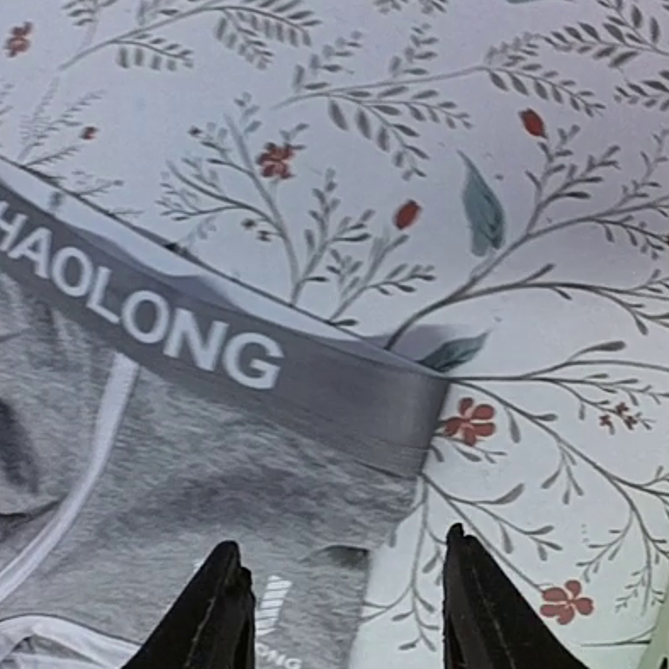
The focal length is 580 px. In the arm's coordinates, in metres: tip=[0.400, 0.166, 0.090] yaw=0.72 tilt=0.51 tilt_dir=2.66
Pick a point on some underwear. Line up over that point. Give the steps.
Underwear: pixel (77, 416)
Spot straight below the gripper: (399, 441)
Gap right in the picture ≈ -0.124 m
Gap up in the picture ≈ 0.001 m
Picture right, in the arm's axes = (cos(yaw), sin(yaw)) = (cos(0.72), sin(0.72)) = (0.752, 0.659)
Picture up, in the arm's axes = (-sin(yaw), cos(yaw)) = (-0.659, 0.752)
Move = gap right · picture right + gap up · picture up = -0.124 · (0.752, 0.659) + 0.001 · (-0.659, 0.752) = (-0.094, -0.081) m
Target = tip + move = (0.400, 0.166) + (-0.094, -0.081) = (0.306, 0.085) m
Length of the move = √((-0.094)² + (-0.081)²) = 0.124 m
Lined up before moving (within 0.02 m)? 0.124 ≥ 0.02, so no
